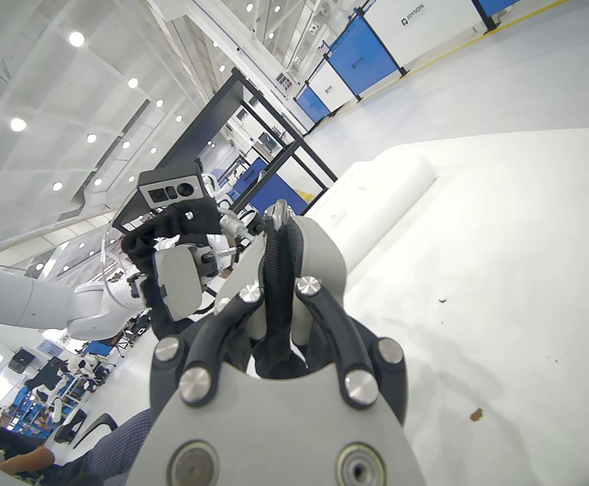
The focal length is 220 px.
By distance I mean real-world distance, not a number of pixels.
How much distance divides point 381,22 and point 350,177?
361.5 cm

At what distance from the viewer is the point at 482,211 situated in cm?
23.7

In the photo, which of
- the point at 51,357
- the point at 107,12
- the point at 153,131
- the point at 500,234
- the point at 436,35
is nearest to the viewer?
the point at 500,234

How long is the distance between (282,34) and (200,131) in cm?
658.6

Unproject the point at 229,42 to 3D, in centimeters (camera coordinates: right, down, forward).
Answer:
(-87.9, -334.5, 366.5)

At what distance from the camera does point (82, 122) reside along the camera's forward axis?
161.65 inches

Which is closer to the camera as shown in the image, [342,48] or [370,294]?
[370,294]

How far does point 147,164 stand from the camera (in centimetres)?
587.9

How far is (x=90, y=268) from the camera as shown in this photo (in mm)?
5673

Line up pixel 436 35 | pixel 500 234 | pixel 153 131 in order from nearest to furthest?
pixel 500 234
pixel 436 35
pixel 153 131

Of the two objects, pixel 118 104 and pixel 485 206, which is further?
pixel 118 104

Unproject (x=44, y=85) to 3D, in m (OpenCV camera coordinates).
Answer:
(-3.585, -2.281, 3.033)

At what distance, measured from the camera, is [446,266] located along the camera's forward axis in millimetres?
231

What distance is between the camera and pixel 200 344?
0.068m

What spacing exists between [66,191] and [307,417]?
23.672ft

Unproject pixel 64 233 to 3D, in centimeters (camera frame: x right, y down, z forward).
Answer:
(-518.1, -4.8, 511.6)

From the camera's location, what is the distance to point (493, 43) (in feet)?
5.585

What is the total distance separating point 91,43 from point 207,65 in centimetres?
266.4

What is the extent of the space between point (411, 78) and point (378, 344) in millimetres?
3876

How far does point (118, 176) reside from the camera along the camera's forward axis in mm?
5612

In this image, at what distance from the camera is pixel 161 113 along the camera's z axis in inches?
216.21

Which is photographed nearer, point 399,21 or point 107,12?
point 399,21

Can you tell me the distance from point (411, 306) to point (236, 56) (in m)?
4.910
